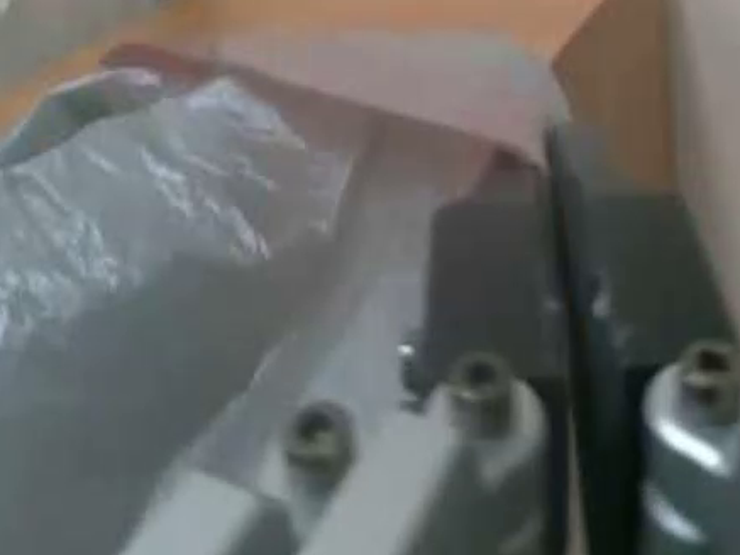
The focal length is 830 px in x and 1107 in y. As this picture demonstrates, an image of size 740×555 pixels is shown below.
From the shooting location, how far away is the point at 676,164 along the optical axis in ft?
2.06

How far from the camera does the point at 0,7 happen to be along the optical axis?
651mm

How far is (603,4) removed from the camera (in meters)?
0.48

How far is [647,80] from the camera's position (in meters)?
0.56

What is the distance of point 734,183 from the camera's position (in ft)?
2.00

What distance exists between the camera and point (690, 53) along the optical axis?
23.14 inches

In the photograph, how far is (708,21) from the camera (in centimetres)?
57.1
